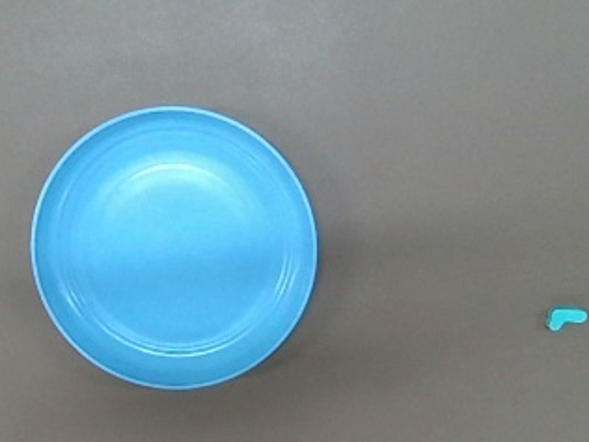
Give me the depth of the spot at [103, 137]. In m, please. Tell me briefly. Looks like 0.481 m.
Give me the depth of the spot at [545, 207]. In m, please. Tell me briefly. Looks like 0.530 m.
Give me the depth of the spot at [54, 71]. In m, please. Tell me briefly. Looks like 0.490 m.
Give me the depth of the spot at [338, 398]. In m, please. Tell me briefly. Looks like 0.538 m.
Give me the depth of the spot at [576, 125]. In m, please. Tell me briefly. Looks like 0.523 m.
